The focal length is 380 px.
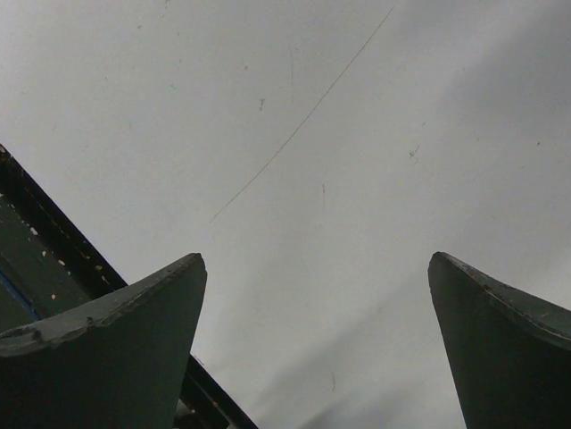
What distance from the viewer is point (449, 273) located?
0.403 feet

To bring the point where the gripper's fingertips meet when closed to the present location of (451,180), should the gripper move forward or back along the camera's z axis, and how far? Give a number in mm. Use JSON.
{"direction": "forward", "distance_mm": 81}

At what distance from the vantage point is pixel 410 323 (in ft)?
0.83

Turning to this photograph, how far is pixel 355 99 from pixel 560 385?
0.20 meters

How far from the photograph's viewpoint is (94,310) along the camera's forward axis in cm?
9.2

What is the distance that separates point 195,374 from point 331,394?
11.7 centimetres

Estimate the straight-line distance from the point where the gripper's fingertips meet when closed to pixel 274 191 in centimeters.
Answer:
12.6

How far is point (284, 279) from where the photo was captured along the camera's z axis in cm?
27.8

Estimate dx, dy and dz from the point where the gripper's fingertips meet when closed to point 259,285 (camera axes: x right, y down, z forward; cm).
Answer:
(-3.1, 3.4, 13.6)

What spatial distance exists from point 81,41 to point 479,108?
288 mm

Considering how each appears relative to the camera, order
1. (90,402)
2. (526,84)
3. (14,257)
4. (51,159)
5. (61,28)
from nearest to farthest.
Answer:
(90,402) < (526,84) < (61,28) < (51,159) < (14,257)

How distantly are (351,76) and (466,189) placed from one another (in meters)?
0.10

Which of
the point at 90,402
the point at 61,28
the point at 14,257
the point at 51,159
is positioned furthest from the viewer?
the point at 14,257

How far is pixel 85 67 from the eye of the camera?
0.30m

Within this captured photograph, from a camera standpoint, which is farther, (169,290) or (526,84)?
(526,84)

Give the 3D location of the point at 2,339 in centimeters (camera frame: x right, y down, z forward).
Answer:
(-5.1, 2.2, 7.3)

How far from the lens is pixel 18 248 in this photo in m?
0.35

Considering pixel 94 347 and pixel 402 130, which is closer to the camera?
pixel 94 347

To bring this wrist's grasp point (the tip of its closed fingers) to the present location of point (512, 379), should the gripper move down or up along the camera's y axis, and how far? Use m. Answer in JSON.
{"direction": "down", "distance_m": 0.020}

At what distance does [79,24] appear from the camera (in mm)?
298

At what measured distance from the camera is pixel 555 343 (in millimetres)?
66

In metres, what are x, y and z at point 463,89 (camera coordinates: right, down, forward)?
(0.106, -0.074, 0.220)

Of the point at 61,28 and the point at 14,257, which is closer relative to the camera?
the point at 61,28

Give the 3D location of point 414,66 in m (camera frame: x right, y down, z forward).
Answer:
(0.078, -0.090, 0.227)

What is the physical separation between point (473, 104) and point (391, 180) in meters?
0.07

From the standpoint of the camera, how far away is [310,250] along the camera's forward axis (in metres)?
0.27

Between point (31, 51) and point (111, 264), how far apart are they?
0.18 metres
